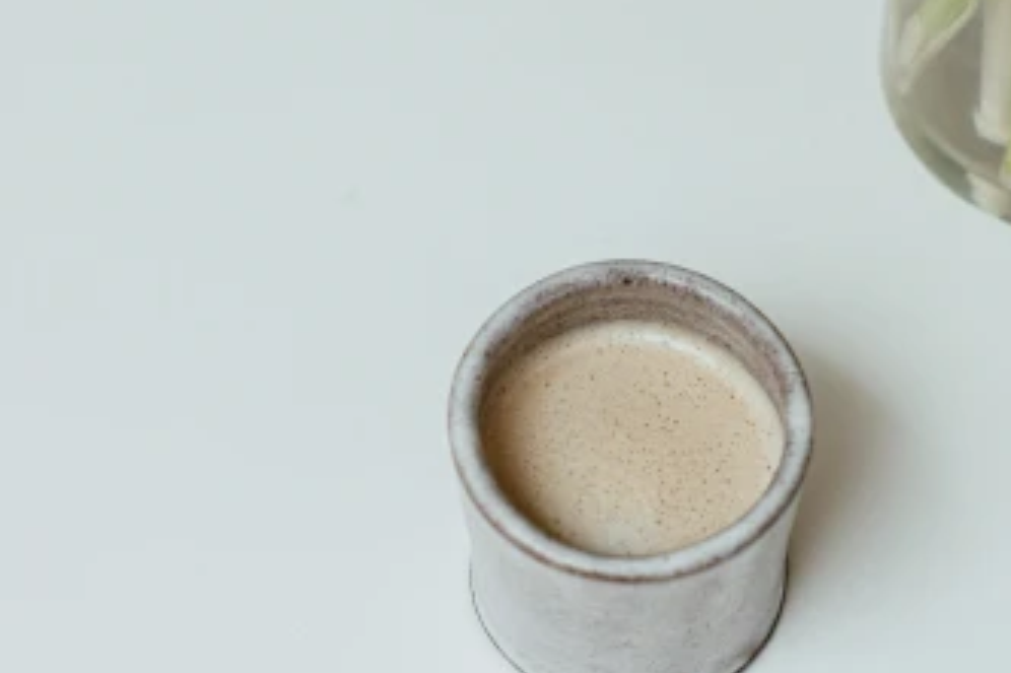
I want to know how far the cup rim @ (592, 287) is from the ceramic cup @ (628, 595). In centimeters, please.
7.2
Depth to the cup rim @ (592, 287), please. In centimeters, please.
79.7
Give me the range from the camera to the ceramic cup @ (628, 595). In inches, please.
30.1
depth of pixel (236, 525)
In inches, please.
33.3
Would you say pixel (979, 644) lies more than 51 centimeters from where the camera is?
Yes.
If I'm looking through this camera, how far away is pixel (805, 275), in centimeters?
87.8
